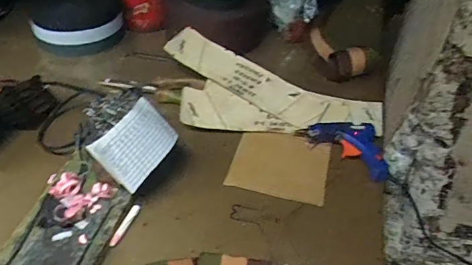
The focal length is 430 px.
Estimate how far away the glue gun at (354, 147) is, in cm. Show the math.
Opposite edges: (299, 129), (386, 179)
Actual span ~ 14.5 cm
Apparent span = sqrt((386 - 299)**2 + (179 - 129)**2) = 100 px
Distance from the camera = focal length * actual span / apparent span = 430 * 14.5 / 100 = 62.4 cm
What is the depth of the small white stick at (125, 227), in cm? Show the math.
Opposite edges: (139, 204), (110, 247)
Actual span ~ 6.2 cm
Apparent span = sqrt((139 - 110)**2 + (247 - 204)**2) = 52 px
Distance from the camera = focal length * actual span / apparent span = 430 * 6.2 / 52 = 51.3 cm
